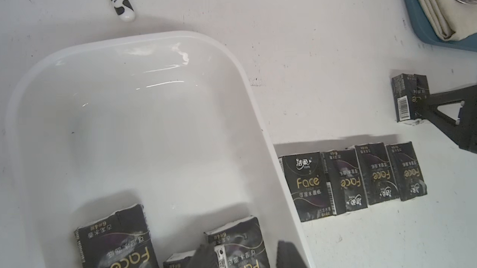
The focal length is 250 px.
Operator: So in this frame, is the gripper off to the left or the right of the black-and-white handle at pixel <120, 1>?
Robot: right
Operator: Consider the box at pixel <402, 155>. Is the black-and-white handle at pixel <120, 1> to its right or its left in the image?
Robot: left
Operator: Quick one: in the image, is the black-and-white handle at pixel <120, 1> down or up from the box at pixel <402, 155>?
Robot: up
